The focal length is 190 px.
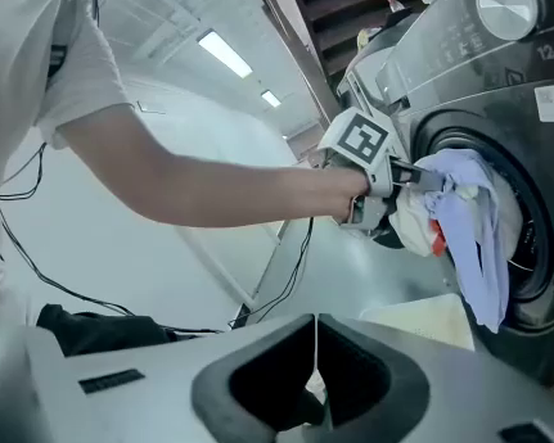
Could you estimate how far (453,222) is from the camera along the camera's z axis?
0.681 ft

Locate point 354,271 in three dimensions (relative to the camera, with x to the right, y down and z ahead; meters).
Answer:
(0.484, 0.324, 1.143)

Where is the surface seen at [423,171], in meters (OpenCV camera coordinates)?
(0.200, -0.072, 0.215)

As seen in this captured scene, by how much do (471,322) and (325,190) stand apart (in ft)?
1.947

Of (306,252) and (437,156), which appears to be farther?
(306,252)

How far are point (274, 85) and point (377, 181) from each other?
15.328 feet

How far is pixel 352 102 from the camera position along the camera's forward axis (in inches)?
35.59

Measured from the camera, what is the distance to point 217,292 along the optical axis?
50.66 inches

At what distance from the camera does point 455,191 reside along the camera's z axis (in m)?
0.205

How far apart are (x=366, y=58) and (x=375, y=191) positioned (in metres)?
0.797

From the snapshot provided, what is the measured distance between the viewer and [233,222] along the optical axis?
0.924ft

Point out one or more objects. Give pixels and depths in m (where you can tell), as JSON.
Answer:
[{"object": "clothes", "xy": [472, 220], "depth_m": 0.188}, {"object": "dark cloth", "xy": [100, 328]}]

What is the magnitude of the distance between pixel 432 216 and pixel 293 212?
21.0cm

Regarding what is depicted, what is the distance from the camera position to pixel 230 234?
5.620ft

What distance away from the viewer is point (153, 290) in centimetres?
92.6

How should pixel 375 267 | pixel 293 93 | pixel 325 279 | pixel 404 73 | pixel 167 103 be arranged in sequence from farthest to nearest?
pixel 293 93 > pixel 167 103 > pixel 325 279 > pixel 375 267 > pixel 404 73

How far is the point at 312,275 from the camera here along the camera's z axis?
4.544ft

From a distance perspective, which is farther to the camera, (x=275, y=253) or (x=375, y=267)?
(x=275, y=253)
